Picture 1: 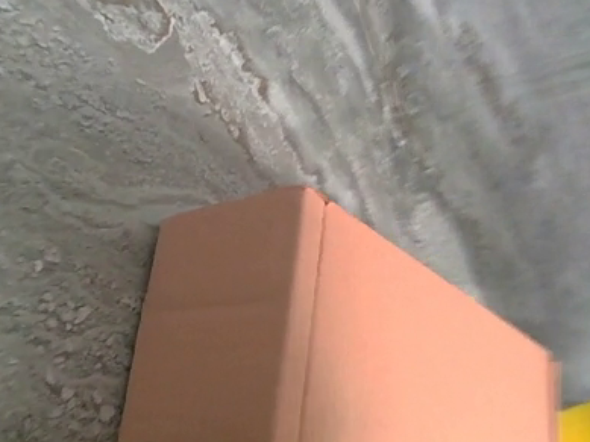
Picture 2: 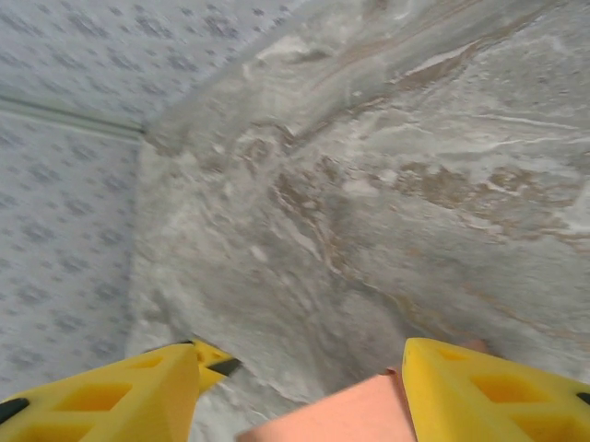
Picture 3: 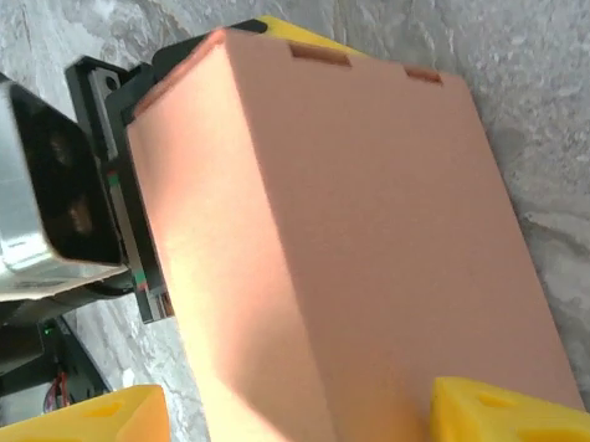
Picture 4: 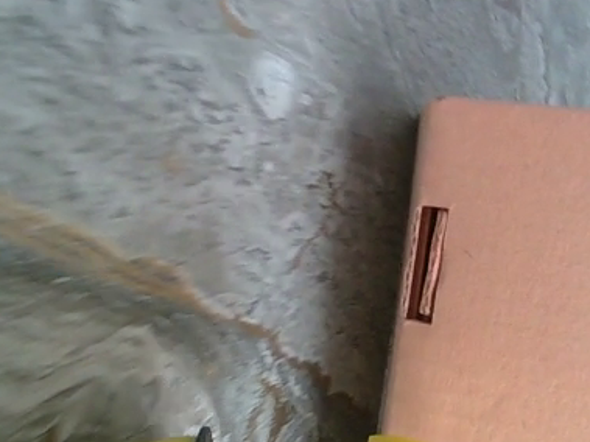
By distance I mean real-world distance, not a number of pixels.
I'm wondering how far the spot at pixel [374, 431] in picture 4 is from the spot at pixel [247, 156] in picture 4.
About 84mm.
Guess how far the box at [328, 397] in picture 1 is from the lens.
About 103mm.
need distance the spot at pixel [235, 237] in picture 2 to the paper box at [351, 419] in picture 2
About 309mm.
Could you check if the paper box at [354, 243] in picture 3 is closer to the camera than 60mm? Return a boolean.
False
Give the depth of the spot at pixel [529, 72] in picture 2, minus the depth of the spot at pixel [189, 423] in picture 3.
-111mm.
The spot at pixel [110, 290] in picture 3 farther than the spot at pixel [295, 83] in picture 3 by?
About 89mm.
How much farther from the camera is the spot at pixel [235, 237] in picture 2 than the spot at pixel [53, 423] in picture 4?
379mm.
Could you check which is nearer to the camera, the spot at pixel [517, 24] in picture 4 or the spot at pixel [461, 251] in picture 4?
The spot at pixel [461, 251] in picture 4.
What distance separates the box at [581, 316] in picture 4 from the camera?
About 109mm.
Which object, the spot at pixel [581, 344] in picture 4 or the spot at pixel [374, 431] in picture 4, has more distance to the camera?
The spot at pixel [374, 431] in picture 4.
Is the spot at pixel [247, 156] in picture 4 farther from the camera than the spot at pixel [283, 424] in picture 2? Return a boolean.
False
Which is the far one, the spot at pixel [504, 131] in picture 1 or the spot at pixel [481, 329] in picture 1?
The spot at pixel [504, 131] in picture 1.
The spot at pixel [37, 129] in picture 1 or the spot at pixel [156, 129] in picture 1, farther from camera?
The spot at pixel [156, 129] in picture 1.
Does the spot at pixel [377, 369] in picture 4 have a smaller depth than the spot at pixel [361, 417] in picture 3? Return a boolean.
False
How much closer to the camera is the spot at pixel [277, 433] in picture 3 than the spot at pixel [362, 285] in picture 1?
24mm.
